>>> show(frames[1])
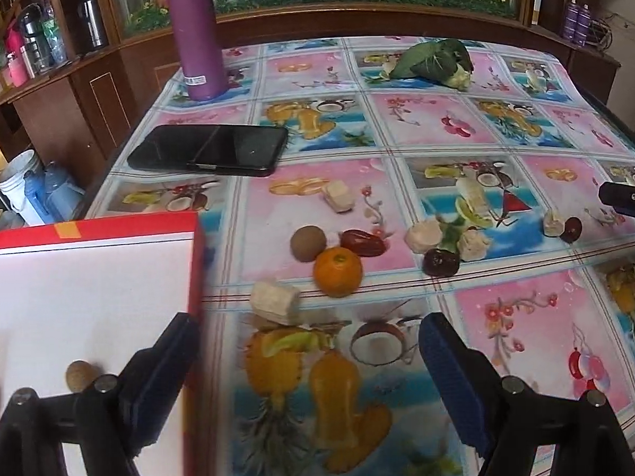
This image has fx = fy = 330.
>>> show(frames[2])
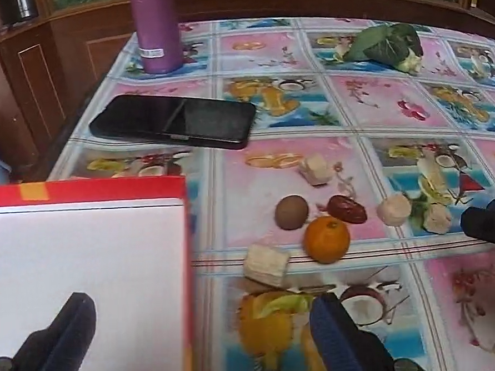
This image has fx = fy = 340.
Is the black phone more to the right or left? left
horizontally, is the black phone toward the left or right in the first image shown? left
